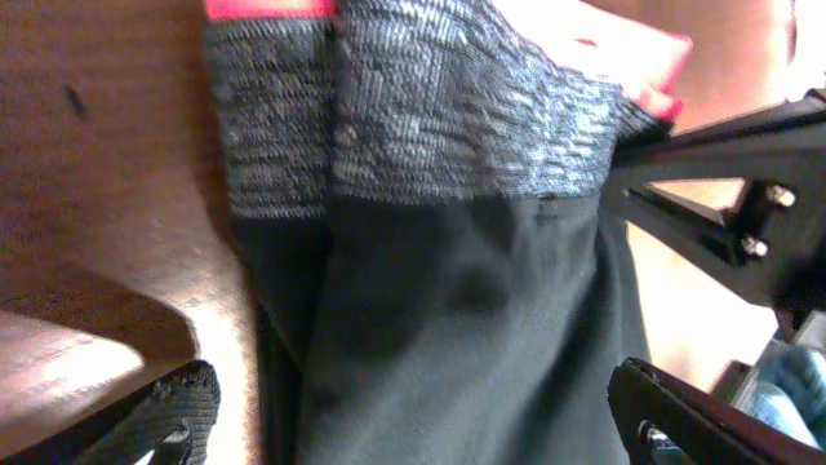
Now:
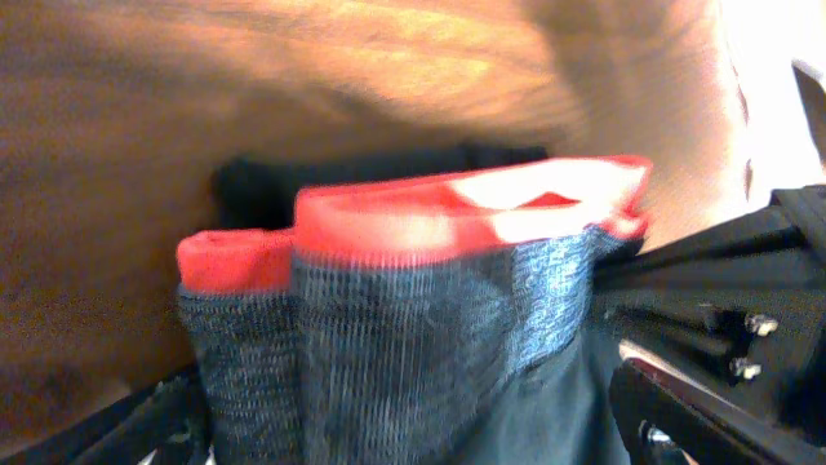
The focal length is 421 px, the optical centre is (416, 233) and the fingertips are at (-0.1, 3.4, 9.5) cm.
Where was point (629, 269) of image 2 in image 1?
[653, 148]
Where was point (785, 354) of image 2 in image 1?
[792, 239]
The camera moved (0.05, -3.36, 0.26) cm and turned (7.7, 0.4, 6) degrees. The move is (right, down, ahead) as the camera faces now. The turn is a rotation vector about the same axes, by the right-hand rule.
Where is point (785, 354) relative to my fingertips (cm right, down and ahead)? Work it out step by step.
Same point in image 1: (792, 239)
Lens distortion: small
Without the rotation = (792, 239) rotated by (-7.7, -0.4, -6) degrees = (790, 256)
Disparity in y = 256 − 354 = -98 px
Pixels from centre = 256 − 233 = 23 px
Depth = (focal length × move down − pixels from centre × move ahead) / disparity = (421 × (-3.36) − 23 × 0.26) / (-98) = (-1414.56 − 5.98) / (-98) = -1420.54 / (-98) = 14.5 cm
Right of the camera ≈ 12.9 cm
Down from the camera ≈ 4.2 cm
Offset = (right, down, depth) − fingertips = (12.9, 4.2, 14.5) − (-0.1, 3.4, 9.5) = (13.0, 0.8, 5.0) cm
Would closing now pinch that exact spot? no
